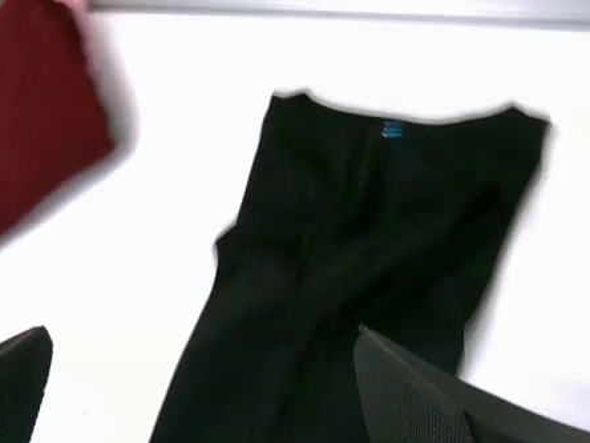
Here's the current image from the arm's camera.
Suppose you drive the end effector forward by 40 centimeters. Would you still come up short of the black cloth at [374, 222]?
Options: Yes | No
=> No
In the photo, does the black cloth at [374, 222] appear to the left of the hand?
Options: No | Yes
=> No
